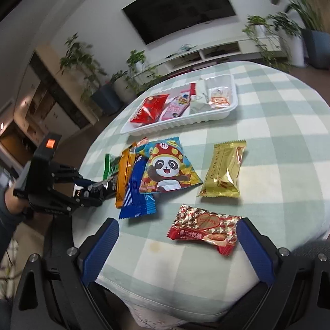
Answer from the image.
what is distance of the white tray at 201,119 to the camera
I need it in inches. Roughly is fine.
11 inches
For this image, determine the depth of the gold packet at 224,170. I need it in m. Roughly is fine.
0.17 meters
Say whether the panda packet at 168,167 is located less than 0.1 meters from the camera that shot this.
No
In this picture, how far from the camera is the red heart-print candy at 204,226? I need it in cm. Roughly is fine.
14 centimeters
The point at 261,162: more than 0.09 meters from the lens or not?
Yes
